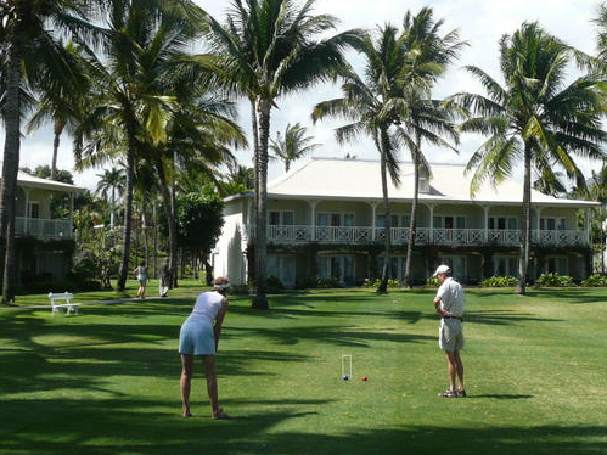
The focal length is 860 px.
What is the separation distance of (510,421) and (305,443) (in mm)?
2541

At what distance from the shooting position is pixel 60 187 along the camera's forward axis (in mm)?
43502

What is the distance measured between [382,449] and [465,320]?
17188 millimetres

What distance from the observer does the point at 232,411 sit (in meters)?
10.2

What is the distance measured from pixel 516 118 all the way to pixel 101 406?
30899 mm

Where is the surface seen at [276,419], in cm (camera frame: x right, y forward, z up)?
(-28, 966, -209)

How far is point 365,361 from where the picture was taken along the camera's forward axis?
15.0 m

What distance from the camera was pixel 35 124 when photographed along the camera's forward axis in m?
37.9

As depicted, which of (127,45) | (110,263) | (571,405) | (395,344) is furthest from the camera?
(110,263)

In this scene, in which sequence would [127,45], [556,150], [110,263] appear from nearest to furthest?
[127,45], [556,150], [110,263]

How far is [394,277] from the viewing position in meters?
49.3

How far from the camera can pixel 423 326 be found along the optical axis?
2284cm

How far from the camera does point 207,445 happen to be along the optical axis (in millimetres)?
8300

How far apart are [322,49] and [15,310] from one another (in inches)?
479

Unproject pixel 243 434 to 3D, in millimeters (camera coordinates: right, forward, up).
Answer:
(-583, 8820, -2060)

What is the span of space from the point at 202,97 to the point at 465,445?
108ft

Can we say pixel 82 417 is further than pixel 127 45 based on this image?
No

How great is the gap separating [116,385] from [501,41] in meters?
31.4

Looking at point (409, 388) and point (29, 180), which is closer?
point (409, 388)

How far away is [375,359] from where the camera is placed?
15.4m

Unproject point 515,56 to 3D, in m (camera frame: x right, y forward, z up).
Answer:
(9.50, 37.73, 7.66)

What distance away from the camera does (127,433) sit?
8.88 meters

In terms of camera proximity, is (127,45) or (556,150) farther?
(556,150)
